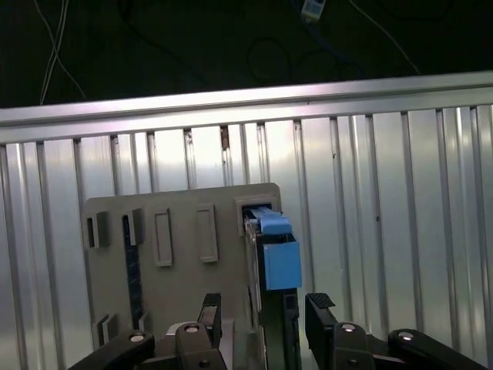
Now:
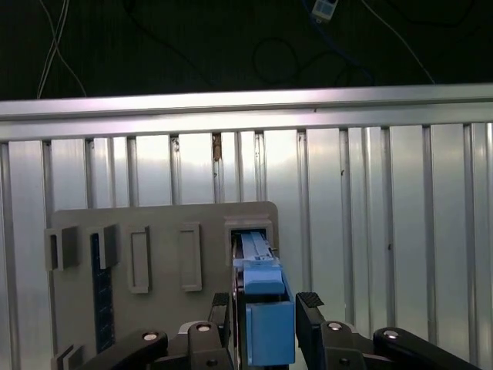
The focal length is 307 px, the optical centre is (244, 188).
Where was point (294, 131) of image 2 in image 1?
[291, 121]
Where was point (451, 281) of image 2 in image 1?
[431, 245]
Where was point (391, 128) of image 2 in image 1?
[374, 115]
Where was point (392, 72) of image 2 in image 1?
[380, 66]
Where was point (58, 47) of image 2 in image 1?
[58, 55]
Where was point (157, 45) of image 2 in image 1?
[154, 49]
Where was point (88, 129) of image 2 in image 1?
[112, 127]
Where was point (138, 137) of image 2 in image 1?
[156, 132]
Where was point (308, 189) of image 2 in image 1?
[305, 171]
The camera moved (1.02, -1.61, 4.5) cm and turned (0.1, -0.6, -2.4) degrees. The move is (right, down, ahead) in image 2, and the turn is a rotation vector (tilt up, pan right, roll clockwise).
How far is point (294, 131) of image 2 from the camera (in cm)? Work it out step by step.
In image 1: (291, 121)
Lens distortion: small
Without the rotation = (291, 121) rotated by (-0.1, 0.6, 2.4) degrees = (297, 124)
Parallax in y = 124 - 131 = -7 px, too small to triangulate
Depth by eye: about 28.6 cm
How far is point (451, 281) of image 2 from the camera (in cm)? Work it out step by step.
In image 1: (431, 245)
Lens distortion: small
Without the rotation = (431, 245) rotated by (-0.1, 0.6, 2.4) degrees = (433, 254)
Parallax in y = 254 - 281 = -27 px
Pixels from centre = 254 - 188 = 66 px
Depth = (focal length * move down - pixels from centre * move ahead) / parallax = (307 * (-1.61) - 66 * 4.5) / (-27) = (-494.27 - 297) / (-27) = -791.27 / (-27) = 29.3 cm
